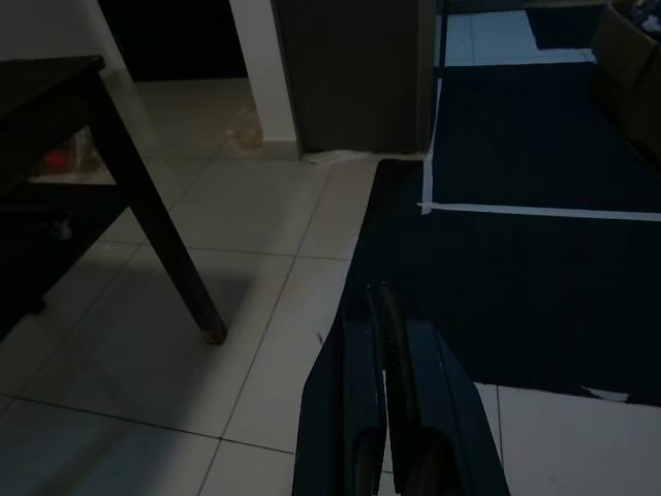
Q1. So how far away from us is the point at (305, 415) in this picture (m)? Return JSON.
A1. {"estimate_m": 0.075}

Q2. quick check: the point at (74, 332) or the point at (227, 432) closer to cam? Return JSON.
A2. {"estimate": "point at (227, 432)"}

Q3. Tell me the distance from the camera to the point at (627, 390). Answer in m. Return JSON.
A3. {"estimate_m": 0.836}

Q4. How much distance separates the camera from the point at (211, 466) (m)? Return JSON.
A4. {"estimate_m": 0.829}

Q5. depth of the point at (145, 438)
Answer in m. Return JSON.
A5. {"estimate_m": 0.885}

